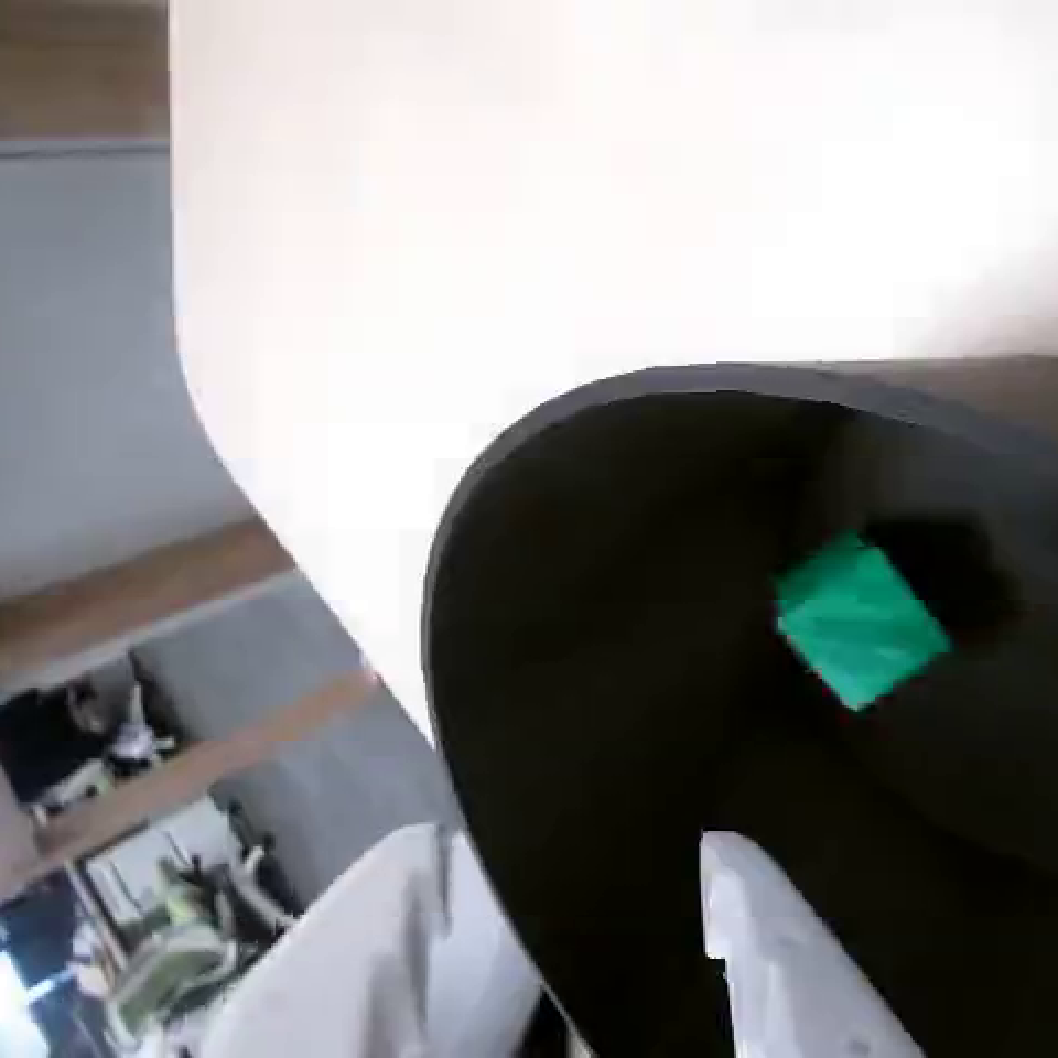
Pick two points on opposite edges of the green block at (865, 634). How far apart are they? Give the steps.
Actual size ≈ 3.2 cm
Endpoints: (808, 561), (900, 680)
Apparent size = √((900 − 808)² + (680 − 561)²) = 150 px
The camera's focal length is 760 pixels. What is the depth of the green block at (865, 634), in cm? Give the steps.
Distance from the camera = focal length × actual size / apparent size = 760 × 3.2 / 150 = 16.2 cm
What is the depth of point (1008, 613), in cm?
16.0
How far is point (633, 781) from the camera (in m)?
0.180
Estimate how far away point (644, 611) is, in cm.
17.4
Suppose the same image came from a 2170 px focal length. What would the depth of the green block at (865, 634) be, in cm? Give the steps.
Distance from the camera = focal length × actual size / apparent size = 2170 × 3.2 / 150 = 46.3 cm
